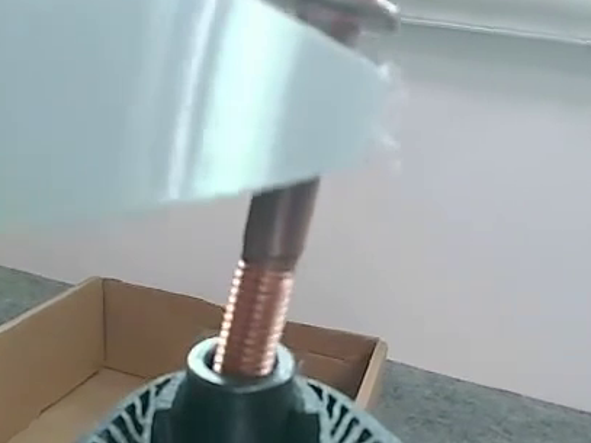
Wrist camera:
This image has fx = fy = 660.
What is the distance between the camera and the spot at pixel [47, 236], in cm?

About 54.9 cm.

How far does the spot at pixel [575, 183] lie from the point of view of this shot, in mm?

About 413 mm.

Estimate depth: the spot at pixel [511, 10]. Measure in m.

About 0.385 m.

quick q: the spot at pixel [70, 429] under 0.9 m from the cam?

Yes.

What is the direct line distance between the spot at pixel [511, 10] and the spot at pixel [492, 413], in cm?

About 24.7 cm.

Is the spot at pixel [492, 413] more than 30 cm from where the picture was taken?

Yes.

